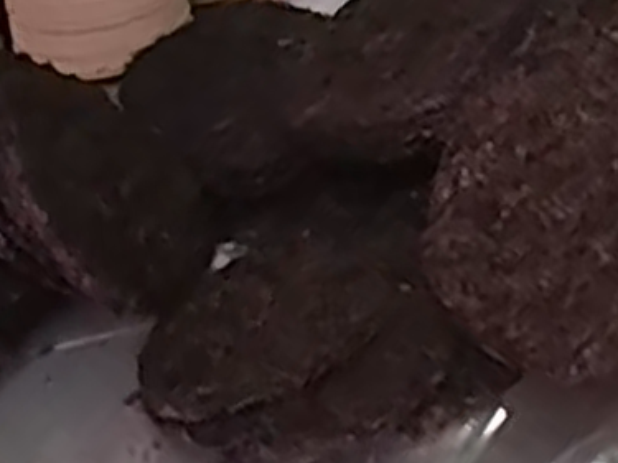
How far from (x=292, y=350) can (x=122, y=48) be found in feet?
1.243

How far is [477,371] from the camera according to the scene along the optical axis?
68.5cm

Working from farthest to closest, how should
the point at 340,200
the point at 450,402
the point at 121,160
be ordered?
the point at 340,200
the point at 121,160
the point at 450,402

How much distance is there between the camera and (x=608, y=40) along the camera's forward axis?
70.2 centimetres

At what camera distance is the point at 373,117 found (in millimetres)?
776

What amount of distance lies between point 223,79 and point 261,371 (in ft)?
1.122

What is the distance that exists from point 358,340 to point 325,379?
0.038 meters

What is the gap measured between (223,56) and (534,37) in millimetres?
308

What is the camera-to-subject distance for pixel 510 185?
71.5 centimetres

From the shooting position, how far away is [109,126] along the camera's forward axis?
824 mm

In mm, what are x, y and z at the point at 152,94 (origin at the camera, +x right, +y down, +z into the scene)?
(-127, -111, 929)

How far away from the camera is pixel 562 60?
715 millimetres

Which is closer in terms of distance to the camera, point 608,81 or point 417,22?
point 608,81

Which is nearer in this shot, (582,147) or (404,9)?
(582,147)

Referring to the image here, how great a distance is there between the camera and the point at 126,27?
94.8 centimetres

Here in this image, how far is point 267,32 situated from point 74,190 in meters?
0.302

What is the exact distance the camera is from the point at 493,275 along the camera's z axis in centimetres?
70.3

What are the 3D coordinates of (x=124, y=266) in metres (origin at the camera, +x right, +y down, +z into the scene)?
(-0.116, 0.021, 0.730)

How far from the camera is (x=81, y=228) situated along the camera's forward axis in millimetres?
709

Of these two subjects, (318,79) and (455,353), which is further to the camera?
(318,79)

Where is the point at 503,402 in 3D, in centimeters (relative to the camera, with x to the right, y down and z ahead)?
(11.1, 9.7, 68.0)

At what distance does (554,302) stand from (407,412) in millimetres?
106

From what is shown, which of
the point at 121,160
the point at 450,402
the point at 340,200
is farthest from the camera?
the point at 340,200
